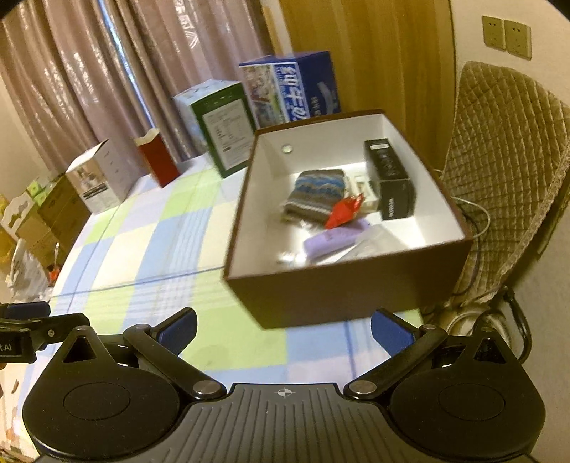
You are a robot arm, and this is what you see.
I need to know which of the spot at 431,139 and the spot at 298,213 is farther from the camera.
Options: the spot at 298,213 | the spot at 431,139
the spot at 431,139

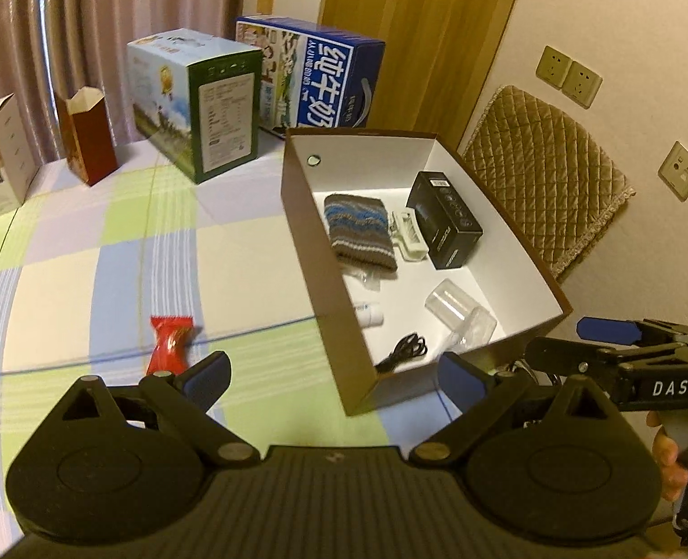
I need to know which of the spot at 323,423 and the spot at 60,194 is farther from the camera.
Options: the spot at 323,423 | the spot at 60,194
the spot at 60,194

